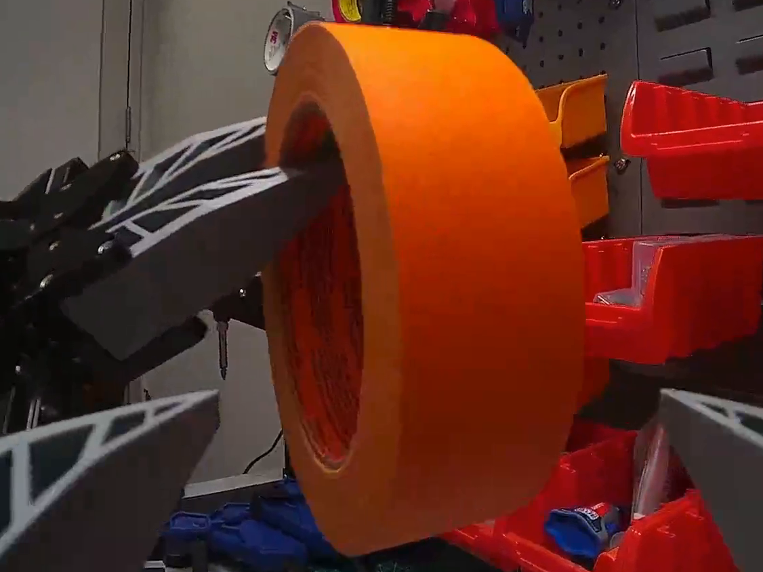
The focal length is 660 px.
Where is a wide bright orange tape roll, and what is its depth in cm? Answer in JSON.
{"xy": [425, 310], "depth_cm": 10.7}
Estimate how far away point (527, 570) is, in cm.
41.4
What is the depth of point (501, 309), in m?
0.11
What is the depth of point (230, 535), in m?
0.62
